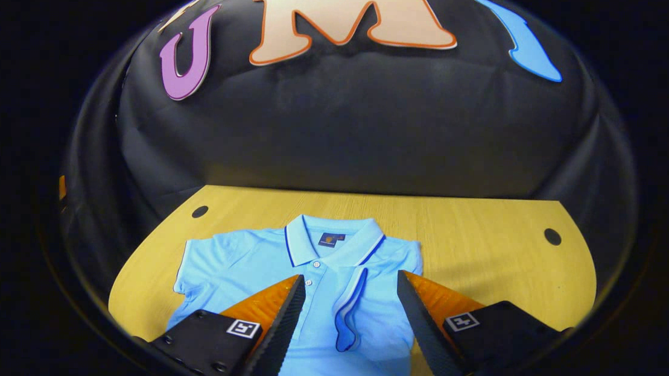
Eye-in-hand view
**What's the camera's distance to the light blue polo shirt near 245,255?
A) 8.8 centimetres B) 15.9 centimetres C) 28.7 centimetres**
C

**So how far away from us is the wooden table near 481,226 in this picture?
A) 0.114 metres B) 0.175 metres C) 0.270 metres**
C

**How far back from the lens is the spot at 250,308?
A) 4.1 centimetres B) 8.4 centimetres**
B

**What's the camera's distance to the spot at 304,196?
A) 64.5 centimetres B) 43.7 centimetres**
B

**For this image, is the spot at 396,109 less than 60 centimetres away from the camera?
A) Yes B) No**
A

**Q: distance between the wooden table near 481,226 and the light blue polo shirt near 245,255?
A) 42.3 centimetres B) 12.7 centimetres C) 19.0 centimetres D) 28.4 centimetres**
A

